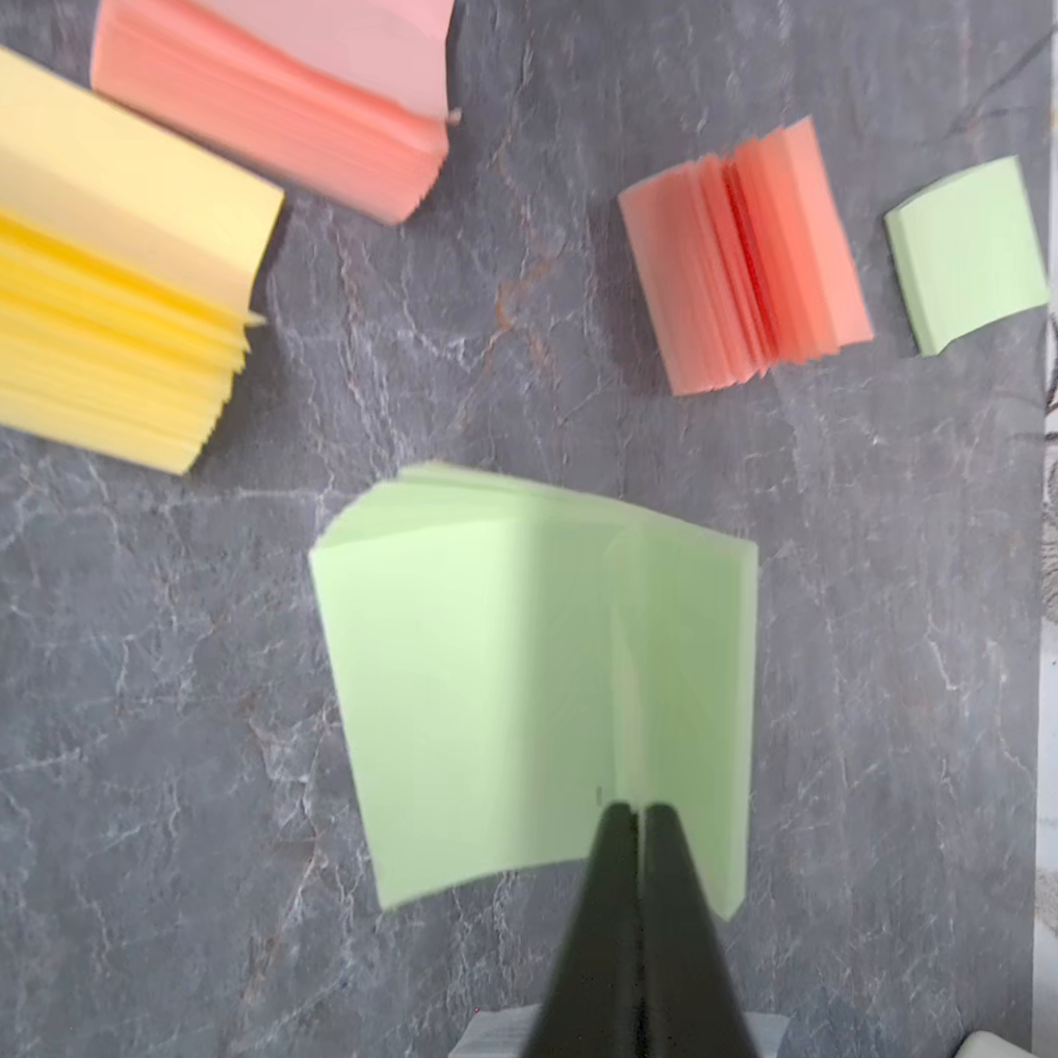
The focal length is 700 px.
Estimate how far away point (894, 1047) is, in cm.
37.3
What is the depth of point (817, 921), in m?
0.336
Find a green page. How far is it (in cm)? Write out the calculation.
Position in the image: (963, 232)
Edge pixels: (946, 178), (987, 323)
Size in pixels = sqrt((987 - 946)^2 + (323 - 178)^2) = 151 px
Actual size: about 8.0 cm
Distance = focal length * actual size / size in pixels = 700 * 8.0 / 151 = 37.1 cm
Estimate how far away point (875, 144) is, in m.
0.383
